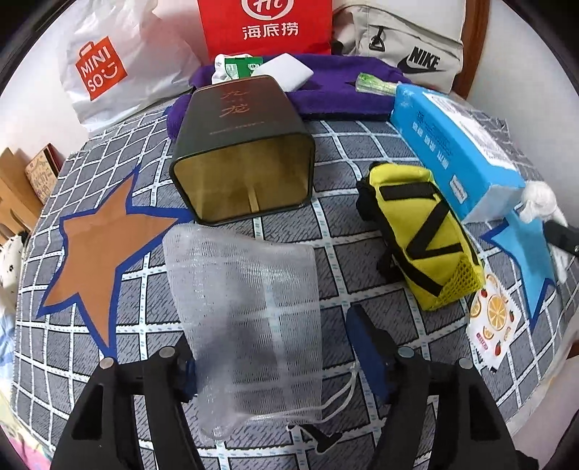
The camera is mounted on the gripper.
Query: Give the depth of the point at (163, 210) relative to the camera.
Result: 15.3 cm.
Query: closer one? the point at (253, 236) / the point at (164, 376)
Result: The point at (164, 376).
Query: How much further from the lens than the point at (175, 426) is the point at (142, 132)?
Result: 18.5 cm.
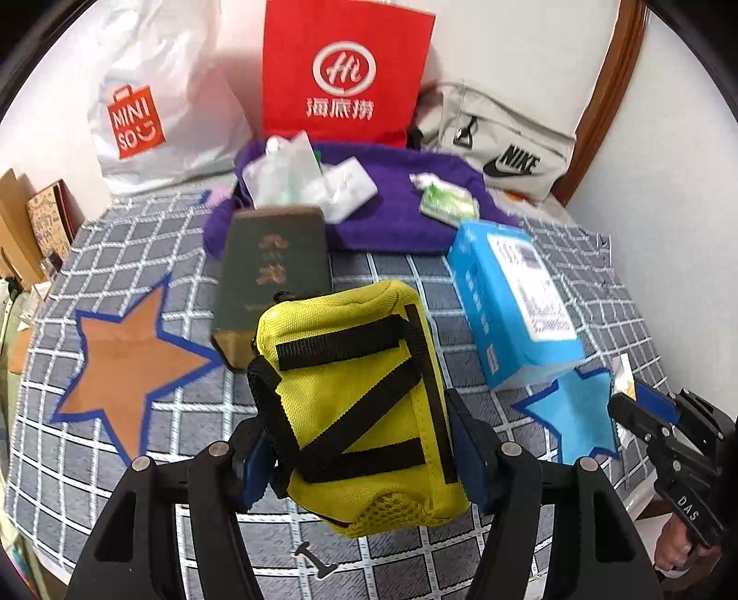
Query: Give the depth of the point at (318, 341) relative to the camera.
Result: 10.6 cm.
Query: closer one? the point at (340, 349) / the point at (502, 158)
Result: The point at (340, 349).
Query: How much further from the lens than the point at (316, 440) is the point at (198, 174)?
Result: 21.9 cm.
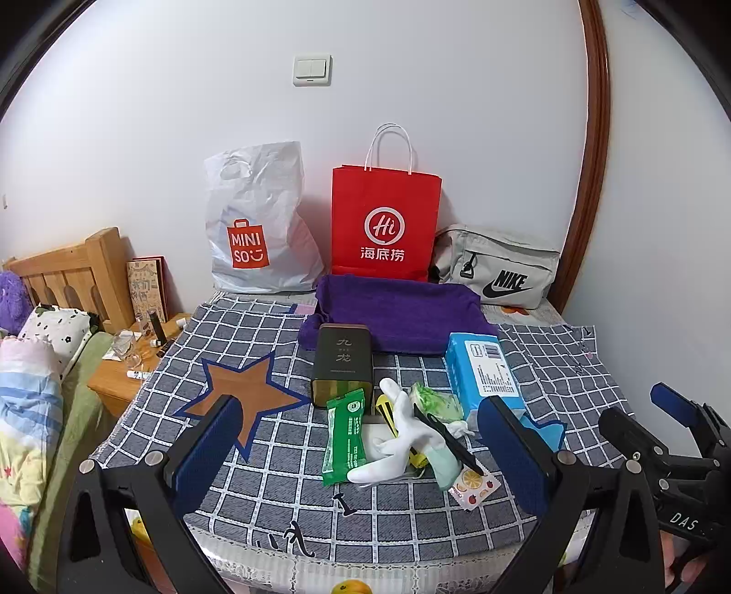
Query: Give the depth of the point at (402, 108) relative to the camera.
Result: 52.1 cm.
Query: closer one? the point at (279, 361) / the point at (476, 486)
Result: The point at (476, 486).
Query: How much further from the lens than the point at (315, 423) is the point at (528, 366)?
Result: 9.7 cm.
